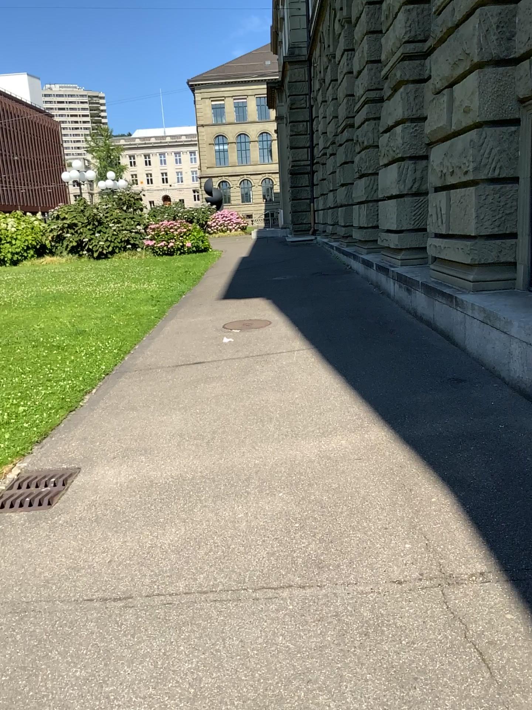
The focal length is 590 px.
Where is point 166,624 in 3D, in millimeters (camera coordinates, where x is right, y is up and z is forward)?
(-371, -1042, 2221)

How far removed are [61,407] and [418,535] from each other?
3211 millimetres

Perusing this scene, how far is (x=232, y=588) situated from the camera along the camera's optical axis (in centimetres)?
240

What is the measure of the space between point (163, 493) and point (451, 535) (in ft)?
5.07

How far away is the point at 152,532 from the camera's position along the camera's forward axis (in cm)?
289

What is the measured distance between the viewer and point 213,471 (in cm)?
353

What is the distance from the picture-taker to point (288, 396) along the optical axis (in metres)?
4.72

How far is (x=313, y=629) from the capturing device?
2.13 m

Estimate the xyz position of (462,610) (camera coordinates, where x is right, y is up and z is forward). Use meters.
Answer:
(0.72, -0.96, 2.14)

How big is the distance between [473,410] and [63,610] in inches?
115

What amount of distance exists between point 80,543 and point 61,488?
2.39ft

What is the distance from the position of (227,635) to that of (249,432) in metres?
2.00

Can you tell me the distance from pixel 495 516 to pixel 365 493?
66cm

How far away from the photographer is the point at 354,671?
1.91 meters

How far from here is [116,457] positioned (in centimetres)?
384

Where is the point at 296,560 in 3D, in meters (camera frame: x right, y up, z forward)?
(0.14, -0.92, 2.56)

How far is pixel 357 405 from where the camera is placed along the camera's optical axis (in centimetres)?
446

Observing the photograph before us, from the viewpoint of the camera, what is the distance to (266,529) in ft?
9.28
